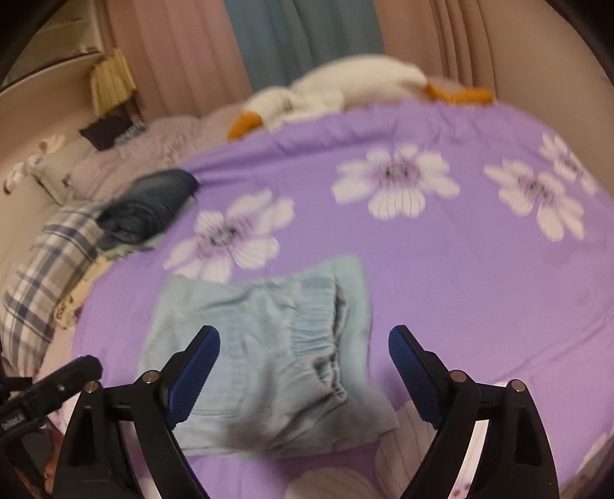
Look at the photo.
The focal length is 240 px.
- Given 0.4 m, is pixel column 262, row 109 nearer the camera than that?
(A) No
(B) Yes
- (A)
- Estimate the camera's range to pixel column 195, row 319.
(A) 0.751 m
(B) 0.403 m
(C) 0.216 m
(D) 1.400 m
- (C)
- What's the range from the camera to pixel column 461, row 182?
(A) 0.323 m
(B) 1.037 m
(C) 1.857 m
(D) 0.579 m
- (A)
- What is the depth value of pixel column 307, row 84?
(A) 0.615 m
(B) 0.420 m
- (A)
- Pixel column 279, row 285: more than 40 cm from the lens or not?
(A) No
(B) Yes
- (A)
